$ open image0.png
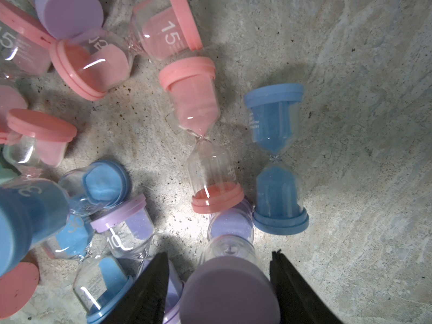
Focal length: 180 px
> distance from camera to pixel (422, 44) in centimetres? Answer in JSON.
{"result_cm": 15.2}
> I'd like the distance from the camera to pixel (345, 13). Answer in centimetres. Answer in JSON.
{"result_cm": 15.1}
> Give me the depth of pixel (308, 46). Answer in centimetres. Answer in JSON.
{"result_cm": 15.6}
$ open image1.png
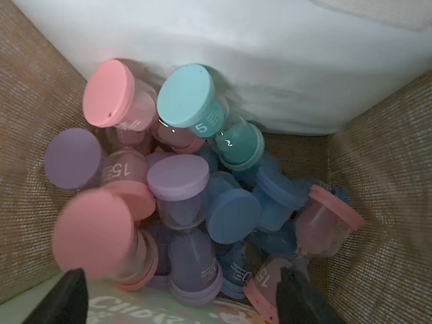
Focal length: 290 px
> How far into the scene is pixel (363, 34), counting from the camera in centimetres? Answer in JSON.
{"result_cm": 13.0}
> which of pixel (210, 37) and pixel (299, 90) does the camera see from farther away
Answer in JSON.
{"result": "pixel (299, 90)"}
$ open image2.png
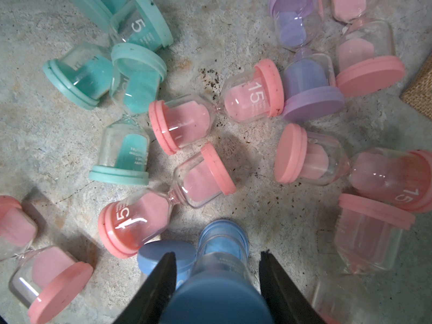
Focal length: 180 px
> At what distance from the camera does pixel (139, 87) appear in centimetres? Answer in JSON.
{"result_cm": 15.1}
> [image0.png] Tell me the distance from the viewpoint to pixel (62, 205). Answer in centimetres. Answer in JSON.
{"result_cm": 11.3}
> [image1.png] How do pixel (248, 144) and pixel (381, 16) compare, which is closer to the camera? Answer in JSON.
{"result": "pixel (381, 16)"}
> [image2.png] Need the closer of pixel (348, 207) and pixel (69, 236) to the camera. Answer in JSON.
{"result": "pixel (348, 207)"}
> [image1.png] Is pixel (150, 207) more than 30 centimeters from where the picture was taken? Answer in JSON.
{"result": false}
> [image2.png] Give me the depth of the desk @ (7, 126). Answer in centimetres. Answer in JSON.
{"result_cm": 18.0}
